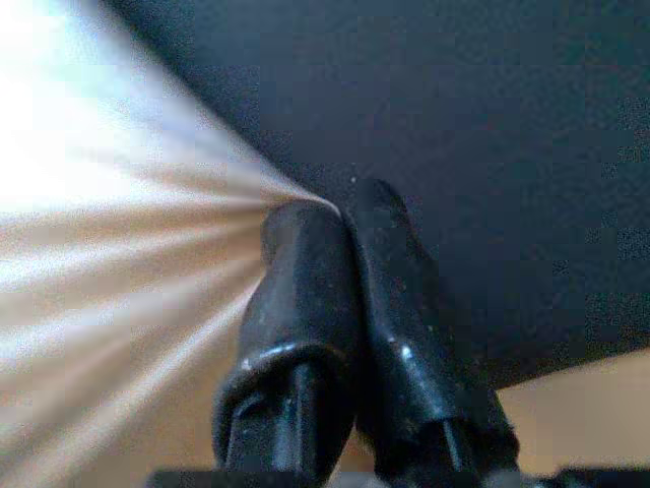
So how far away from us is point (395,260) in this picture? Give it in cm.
6.3

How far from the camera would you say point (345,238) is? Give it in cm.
7.0

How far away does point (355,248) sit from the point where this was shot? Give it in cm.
6.8

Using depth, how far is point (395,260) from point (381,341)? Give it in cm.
1.3

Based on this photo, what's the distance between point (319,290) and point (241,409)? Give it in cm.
2.2

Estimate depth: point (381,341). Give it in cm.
5.6

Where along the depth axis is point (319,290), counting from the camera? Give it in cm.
5.8

